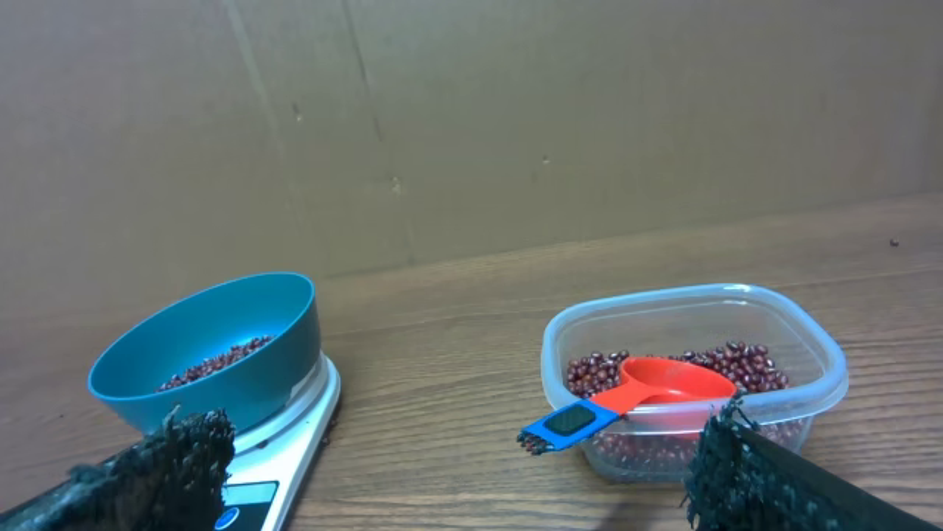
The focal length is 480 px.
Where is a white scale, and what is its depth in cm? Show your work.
Position in the image: (276, 449)
Endpoints: (247, 430), (310, 460)
Size in the image = √((310 - 247)² + (460 - 430)²) = 70 px
Physical size ≈ 5.1 cm
Distance = focal length × physical size / size in the image = 480 × 5.1 / 70 = 35.0 cm
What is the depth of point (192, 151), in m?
0.630
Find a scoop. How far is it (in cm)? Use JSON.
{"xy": [659, 381], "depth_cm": 28.2}
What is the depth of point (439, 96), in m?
0.564
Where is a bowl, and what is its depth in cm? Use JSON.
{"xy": [260, 304], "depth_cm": 44.5}
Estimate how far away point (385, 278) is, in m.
0.642
